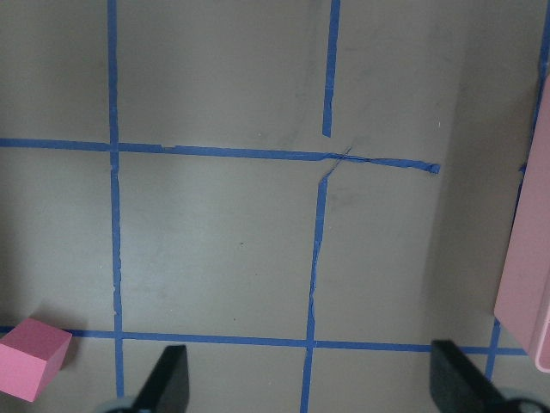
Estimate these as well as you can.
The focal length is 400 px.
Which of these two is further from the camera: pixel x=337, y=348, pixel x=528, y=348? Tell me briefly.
pixel x=337, y=348
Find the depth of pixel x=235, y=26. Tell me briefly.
Depth: 434mm.
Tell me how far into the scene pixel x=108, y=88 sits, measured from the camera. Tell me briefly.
445mm or so.
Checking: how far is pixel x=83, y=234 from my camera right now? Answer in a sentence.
I'd estimate 476mm.
